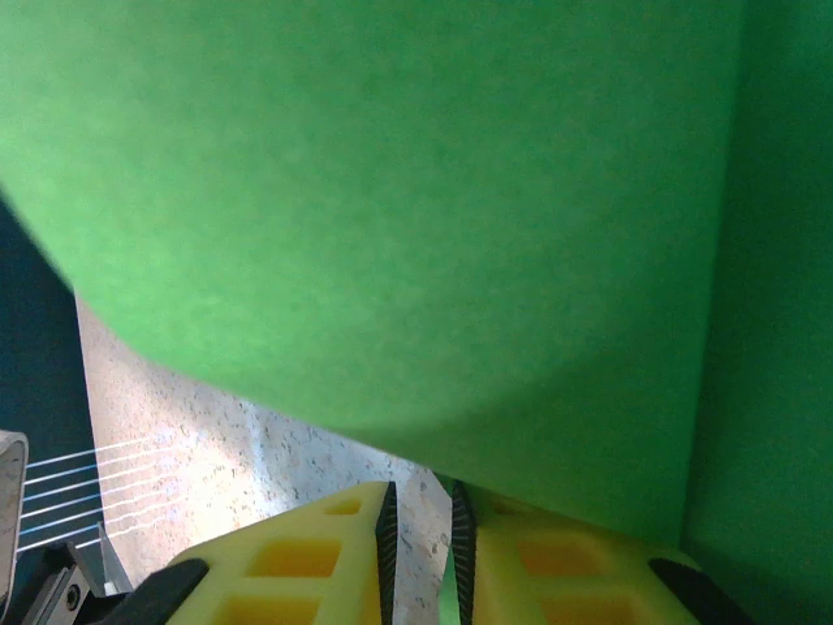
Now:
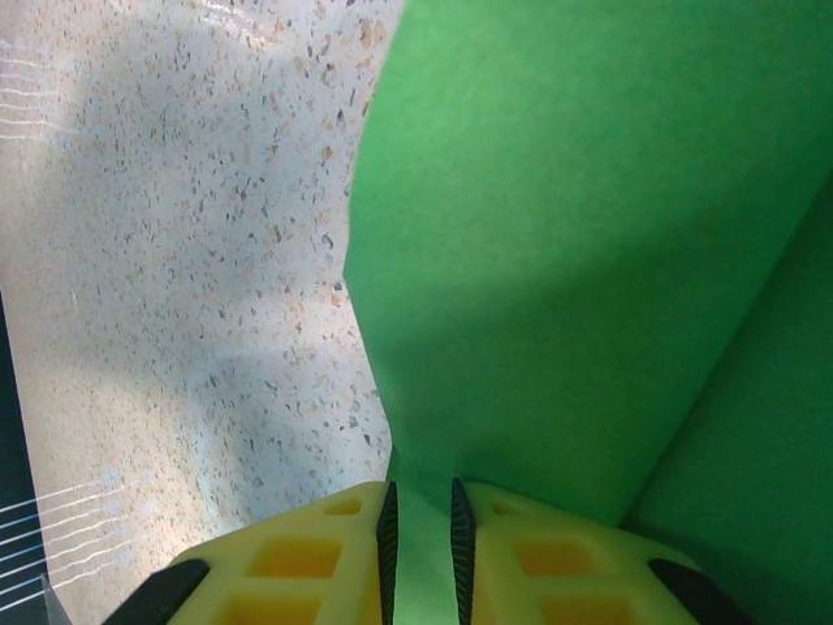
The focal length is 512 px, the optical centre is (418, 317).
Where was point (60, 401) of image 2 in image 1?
[120, 350]
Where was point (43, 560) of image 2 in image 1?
[100, 510]
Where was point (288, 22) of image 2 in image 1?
out of view
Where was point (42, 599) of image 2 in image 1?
[98, 547]
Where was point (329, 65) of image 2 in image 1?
out of view
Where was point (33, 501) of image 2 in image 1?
[92, 453]
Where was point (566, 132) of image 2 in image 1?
out of view
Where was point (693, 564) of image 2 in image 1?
on the gripper
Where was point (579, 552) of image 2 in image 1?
on the gripper
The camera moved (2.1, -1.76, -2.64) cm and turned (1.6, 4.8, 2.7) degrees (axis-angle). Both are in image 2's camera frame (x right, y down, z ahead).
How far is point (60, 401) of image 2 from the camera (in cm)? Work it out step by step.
In image 1: (120, 350)
Lens distortion: small
With the camera's turn undone = (120, 350) rotated by (-1.6, -4.8, -2.7) degrees = (61, 382)
Shift in y = 382 - 401 = -19 px
Pixels from centre = 382 - 317 = 65 px
Depth = (focal length * move down - pixels from centre * move ahead) / shift = (512 * (-1.76) - 65 * (-2.64)) / (-19) = (-901.12 - (-171.6)) / (-19) = -729.52 / (-19) = 38.4 cm
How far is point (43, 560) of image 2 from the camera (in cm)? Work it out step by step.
In image 1: (100, 510)
Lens distortion: small
With the camera's turn undone = (100, 510) rotated by (-1.6, -4.8, -2.7) degrees = (44, 555)
Shift in y = 555 - 560 = -5 px, too small to triangulate
Depth: about 57.2 cm
